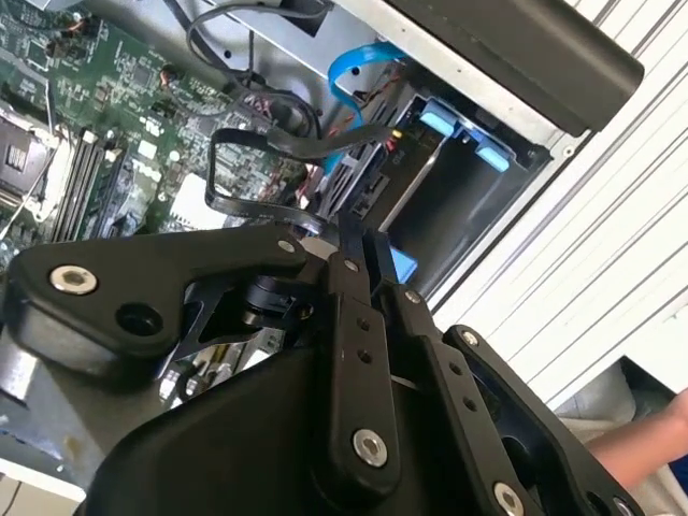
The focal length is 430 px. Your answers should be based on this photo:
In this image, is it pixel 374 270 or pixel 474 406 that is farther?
pixel 374 270

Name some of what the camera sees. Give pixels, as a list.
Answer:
- thin black wire (258, 205)

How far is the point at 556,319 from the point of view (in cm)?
43.0

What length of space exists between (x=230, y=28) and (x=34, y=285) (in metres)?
0.310

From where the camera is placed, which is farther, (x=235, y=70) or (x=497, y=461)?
(x=235, y=70)

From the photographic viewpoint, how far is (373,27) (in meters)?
0.170

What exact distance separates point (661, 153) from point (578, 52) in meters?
0.238

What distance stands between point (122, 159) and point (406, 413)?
1.175 ft

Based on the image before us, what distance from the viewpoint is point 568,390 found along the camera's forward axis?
48.0 centimetres

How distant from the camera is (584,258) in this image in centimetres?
39.4

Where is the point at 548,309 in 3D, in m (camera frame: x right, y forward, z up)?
(0.206, 0.424, -0.053)

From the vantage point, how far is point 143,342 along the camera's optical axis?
6.7cm

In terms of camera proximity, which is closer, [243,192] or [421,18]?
[421,18]

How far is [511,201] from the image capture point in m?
0.209

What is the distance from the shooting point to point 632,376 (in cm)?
72.5

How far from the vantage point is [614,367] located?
72.3 centimetres

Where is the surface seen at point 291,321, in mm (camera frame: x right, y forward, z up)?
(-13, 112, -17)

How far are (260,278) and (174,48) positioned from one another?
11.76 inches
